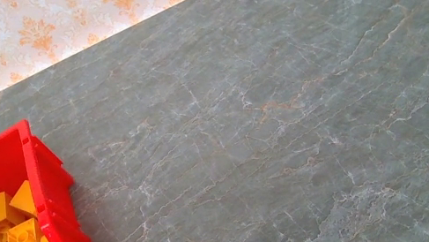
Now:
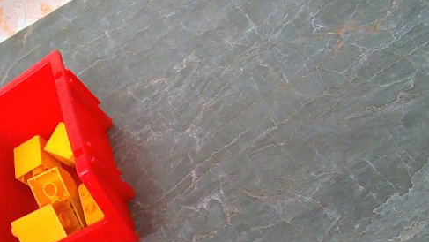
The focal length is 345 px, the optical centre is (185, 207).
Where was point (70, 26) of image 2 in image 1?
[37, 94]
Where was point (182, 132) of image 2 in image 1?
[136, 188]
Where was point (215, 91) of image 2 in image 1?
[164, 154]
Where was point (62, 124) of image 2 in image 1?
[26, 182]
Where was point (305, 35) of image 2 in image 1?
[236, 110]
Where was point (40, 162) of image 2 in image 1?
[5, 217]
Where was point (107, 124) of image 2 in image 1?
[68, 182]
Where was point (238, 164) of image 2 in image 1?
[182, 216]
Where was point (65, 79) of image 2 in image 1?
[31, 144]
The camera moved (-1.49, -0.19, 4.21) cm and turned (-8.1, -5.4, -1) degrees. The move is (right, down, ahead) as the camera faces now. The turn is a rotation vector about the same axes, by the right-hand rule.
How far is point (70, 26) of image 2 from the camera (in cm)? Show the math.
Same point in image 1: (37, 94)
Lens distortion: small
With the camera's turn undone = (37, 94) rotated by (8.1, 5.4, 1) degrees = (69, 40)
Parallax in y = 40 - 26 = 14 px
Pixels from centre = 40 - 207 = -167 px
Depth = (focal length * move down - pixels from centre * move ahead) / parallax = (345 * (-0.19) - (-167) * 4.21) / 14 = (-65.55 - (-703.07)) / 14 = 637.52 / 14 = 45.5 cm
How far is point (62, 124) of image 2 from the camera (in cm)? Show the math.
Same point in image 1: (26, 182)
Lens distortion: small
With the camera's turn undone = (26, 182) rotated by (8.1, 5.4, 1) degrees = (62, 132)
Parallax in y = 132 - 124 = 8 px, too small to triangulate
Depth by eye: about 32.7 cm
